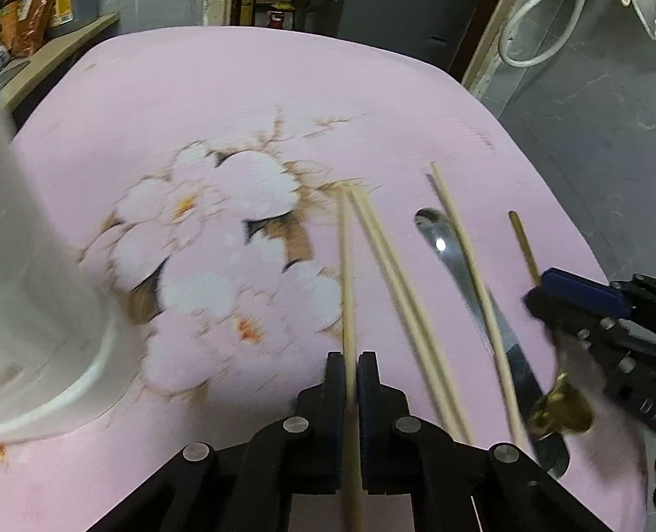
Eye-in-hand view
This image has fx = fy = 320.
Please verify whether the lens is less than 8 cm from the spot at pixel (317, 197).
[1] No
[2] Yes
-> 1
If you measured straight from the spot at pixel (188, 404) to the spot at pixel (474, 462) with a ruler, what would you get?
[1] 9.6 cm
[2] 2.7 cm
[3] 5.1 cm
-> 1
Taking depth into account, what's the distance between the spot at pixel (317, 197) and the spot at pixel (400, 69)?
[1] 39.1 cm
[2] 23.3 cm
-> 2
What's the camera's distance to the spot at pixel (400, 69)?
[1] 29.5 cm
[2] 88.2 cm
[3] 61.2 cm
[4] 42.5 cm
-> 1
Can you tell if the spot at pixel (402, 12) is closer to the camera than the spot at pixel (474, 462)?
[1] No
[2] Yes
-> 1
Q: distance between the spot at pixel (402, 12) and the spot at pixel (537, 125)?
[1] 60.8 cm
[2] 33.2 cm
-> 1
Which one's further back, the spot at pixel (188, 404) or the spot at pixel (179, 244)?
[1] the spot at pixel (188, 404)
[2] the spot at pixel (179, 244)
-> 2
